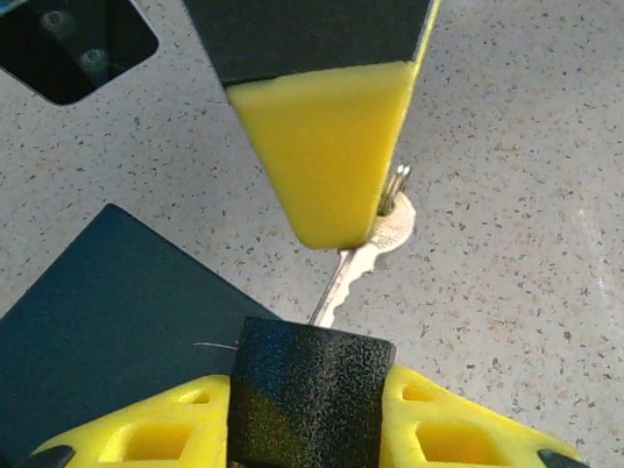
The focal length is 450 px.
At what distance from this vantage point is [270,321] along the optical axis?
0.090 metres

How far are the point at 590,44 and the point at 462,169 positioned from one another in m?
0.120

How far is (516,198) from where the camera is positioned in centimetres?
24.6

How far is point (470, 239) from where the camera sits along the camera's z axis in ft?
0.785

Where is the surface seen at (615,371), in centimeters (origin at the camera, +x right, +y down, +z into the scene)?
(13.8, 6.3, 20.9)

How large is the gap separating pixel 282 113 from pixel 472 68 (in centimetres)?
23.6

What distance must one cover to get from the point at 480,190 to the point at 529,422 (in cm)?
11.7

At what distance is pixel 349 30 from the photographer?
84mm

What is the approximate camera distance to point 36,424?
0.317ft

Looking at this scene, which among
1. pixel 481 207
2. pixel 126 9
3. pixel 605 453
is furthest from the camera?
pixel 481 207

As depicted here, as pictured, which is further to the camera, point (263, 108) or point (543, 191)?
point (543, 191)

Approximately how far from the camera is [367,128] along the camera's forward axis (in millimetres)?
86

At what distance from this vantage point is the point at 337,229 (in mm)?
97

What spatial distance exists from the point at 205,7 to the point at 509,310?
0.648 ft

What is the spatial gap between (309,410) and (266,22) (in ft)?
0.240

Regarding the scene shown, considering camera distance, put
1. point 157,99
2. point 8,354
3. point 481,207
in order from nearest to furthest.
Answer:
point 8,354 < point 481,207 < point 157,99

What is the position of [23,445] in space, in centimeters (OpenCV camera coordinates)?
(-6.2, 4.6, 9.4)

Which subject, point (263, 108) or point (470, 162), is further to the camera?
point (470, 162)

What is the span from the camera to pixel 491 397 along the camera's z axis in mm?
209

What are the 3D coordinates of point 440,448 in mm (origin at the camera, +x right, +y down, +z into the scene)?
(19, 32, 68)

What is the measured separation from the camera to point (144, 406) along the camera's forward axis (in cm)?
7.3

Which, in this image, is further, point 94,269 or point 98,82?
point 98,82
